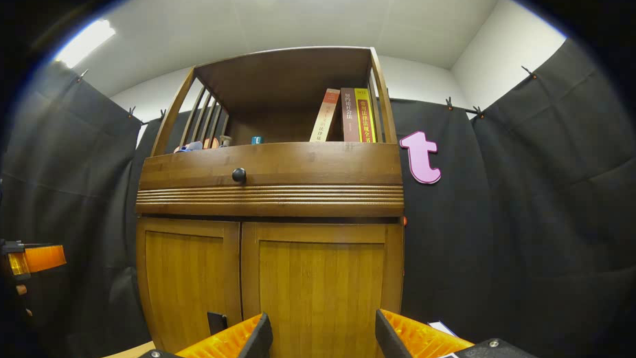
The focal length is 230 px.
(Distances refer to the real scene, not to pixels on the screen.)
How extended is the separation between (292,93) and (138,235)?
741 mm

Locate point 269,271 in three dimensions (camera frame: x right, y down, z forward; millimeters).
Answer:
(-82, 174, 330)

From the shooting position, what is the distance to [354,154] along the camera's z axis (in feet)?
1.25

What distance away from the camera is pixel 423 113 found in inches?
40.46

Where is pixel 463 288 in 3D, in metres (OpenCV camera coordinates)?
(0.646, 0.503, 0.685)

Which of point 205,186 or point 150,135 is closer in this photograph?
point 205,186

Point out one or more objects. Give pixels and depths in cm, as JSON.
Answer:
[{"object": "small dark handle", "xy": [216, 321], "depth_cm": 28.1}]

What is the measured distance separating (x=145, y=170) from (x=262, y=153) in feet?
0.96

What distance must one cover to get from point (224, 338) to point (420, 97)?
205.2 centimetres

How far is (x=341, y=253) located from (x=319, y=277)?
0.194 ft

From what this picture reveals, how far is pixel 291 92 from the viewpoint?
2.611 feet

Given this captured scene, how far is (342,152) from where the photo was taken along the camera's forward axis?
15.19 inches

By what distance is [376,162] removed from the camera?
374 mm

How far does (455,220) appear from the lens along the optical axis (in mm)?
803

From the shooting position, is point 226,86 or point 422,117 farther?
point 422,117

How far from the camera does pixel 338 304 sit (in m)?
0.31

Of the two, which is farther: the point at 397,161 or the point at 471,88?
the point at 471,88

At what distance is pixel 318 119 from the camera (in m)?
0.60
